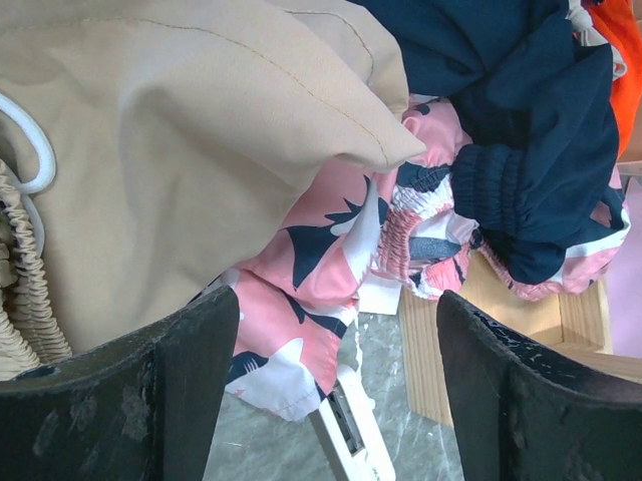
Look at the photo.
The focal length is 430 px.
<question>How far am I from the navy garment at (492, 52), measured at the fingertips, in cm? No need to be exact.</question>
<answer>21 centimetres</answer>
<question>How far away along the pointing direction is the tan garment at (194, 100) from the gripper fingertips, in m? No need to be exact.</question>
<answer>0.06 metres</answer>
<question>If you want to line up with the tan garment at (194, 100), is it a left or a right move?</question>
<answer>left</answer>
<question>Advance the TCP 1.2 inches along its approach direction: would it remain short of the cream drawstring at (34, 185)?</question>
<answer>yes</answer>
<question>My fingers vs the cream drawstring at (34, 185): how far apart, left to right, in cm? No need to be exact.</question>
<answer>13 centimetres to the left</answer>
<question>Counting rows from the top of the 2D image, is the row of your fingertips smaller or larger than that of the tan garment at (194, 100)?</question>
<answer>larger</answer>
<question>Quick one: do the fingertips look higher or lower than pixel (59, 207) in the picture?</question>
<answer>lower</answer>
